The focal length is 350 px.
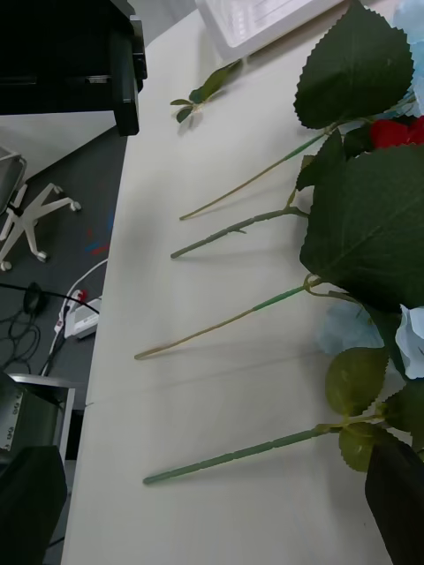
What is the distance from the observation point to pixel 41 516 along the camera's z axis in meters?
0.088

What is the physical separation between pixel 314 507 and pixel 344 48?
1.005ft

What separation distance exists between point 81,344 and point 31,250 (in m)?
0.896

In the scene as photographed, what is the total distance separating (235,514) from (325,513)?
6.6cm

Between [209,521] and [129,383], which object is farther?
[129,383]

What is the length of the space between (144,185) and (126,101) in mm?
380

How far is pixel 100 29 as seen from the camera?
0.191 meters

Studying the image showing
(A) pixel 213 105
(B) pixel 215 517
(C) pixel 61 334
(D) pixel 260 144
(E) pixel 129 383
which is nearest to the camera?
(B) pixel 215 517

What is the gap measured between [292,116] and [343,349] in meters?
0.316

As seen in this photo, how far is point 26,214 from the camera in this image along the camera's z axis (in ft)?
7.261

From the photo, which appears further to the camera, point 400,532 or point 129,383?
point 129,383

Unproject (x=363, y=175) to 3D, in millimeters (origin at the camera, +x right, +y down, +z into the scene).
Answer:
(73, -51, 162)

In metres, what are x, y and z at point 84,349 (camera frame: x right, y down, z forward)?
(-0.553, 0.295, 1.557)

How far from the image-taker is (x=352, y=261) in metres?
0.166

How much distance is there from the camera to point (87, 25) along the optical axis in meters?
0.189

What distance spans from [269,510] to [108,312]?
28.5cm

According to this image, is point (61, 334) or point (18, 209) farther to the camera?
point (18, 209)

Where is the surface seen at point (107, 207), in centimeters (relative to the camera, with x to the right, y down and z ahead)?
(-58.8, -44.6, 203.9)

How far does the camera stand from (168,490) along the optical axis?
0.287 metres

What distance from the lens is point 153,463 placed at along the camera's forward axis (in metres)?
0.305

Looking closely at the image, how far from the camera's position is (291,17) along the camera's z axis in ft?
1.612

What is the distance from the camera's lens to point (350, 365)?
19.7cm

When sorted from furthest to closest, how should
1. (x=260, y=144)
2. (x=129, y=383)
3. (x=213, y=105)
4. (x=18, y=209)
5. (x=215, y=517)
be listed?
1. (x=18, y=209)
2. (x=213, y=105)
3. (x=260, y=144)
4. (x=129, y=383)
5. (x=215, y=517)
